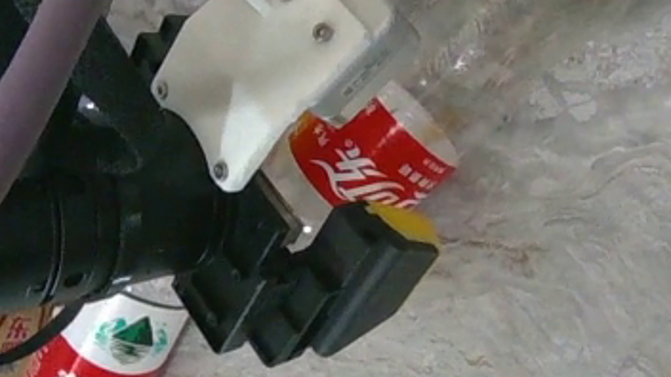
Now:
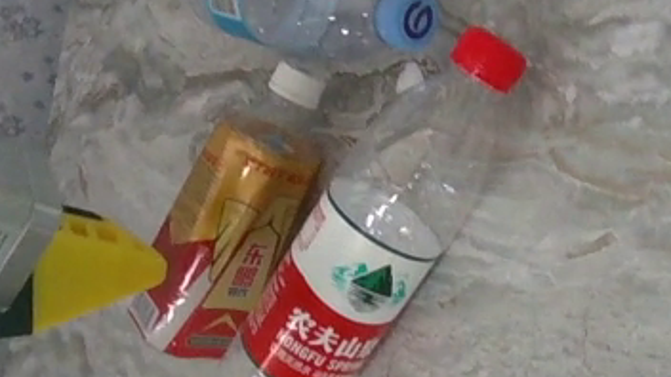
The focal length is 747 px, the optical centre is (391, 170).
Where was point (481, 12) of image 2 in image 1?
hidden
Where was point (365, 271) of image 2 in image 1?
[124, 325]
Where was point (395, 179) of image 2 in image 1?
hidden
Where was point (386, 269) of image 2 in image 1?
[144, 320]
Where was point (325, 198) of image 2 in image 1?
hidden
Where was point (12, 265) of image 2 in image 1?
moved
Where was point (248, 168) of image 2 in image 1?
hidden
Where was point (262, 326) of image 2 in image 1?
out of view
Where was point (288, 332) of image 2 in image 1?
out of view
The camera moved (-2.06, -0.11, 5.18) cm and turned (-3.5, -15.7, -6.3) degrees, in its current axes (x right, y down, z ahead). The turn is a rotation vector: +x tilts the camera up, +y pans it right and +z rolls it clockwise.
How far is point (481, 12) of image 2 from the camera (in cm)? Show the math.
Match in image 1: hidden, so can't triangulate
Depth by eye: about 38.8 cm
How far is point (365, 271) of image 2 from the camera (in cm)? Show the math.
Match in image 1: (124, 325)
Lens distortion: small
Corrected for the turn = (124, 325) rotated by (3.5, 15.7, 6.3) degrees = (329, 253)
Shift in x = 329 - 365 = -36 px
Pixels from centre = 329 - 391 = -62 px
Depth = (focal length * move right - pixels from centre * move ahead) / shift = (747 * (-2.06) - (-62) * 5.18) / (-36) = (-1538.82 - (-321.16)) / (-36) = -1217.66 / (-36) = 33.8 cm
